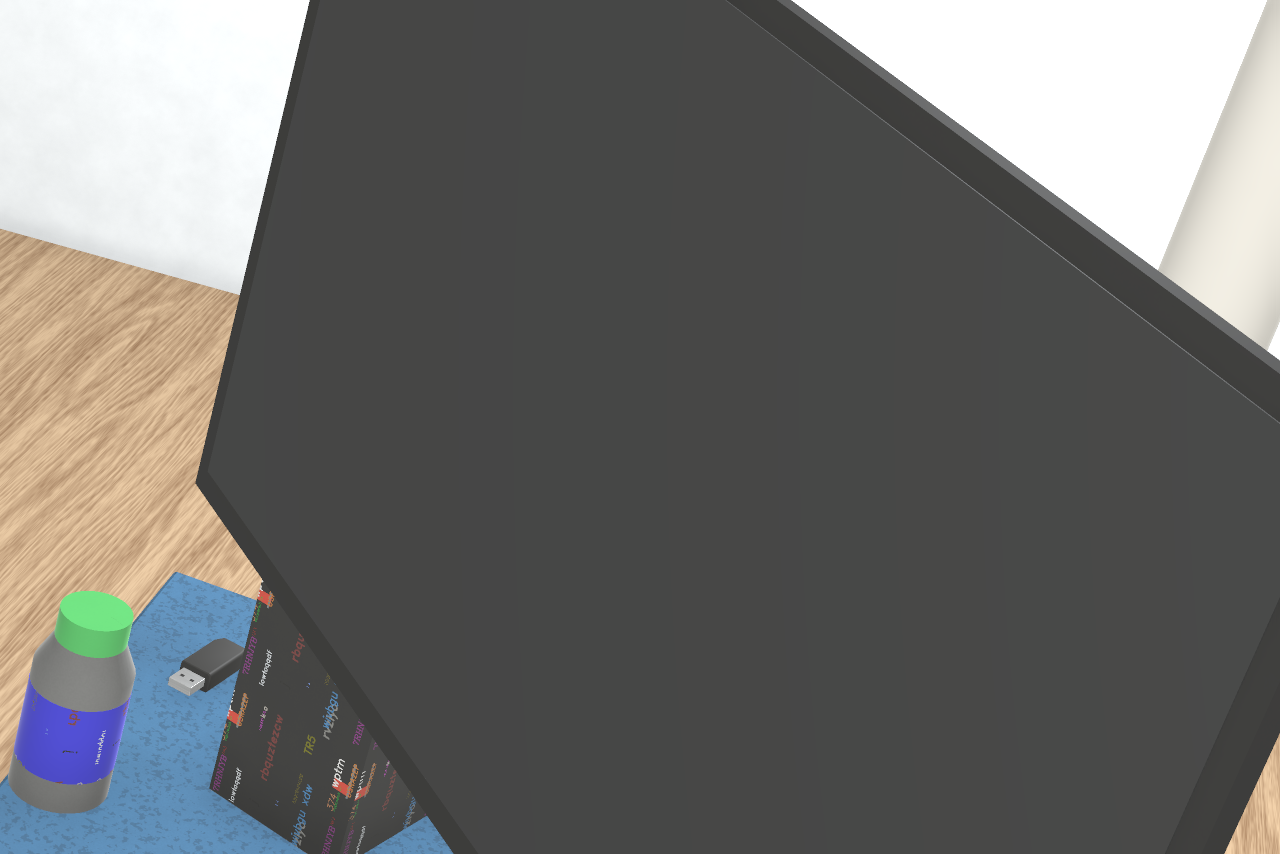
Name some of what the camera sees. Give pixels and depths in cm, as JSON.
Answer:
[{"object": "bottle", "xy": [75, 706], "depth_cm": 107.4}]

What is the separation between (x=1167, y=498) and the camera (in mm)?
618

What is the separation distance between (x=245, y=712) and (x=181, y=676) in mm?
90

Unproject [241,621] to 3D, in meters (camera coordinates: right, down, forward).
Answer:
(-0.191, 0.093, 1.268)

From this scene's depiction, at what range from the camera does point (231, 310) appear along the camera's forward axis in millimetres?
3632

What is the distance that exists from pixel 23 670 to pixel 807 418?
2.129 metres

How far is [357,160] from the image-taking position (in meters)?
0.956

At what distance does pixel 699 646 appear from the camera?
77.8 centimetres

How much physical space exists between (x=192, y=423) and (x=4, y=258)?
45.9 centimetres

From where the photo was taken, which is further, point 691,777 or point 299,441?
point 299,441

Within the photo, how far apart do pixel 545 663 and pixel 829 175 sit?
0.685 ft

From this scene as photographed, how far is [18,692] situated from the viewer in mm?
2697

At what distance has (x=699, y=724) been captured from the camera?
778 millimetres

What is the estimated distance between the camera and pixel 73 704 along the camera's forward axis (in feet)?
3.524

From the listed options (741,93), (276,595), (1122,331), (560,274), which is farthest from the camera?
(276,595)

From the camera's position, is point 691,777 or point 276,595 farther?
point 276,595

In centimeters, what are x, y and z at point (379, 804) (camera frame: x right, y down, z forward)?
(-11.1, 16.0, 112.1)

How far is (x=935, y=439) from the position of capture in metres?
0.688
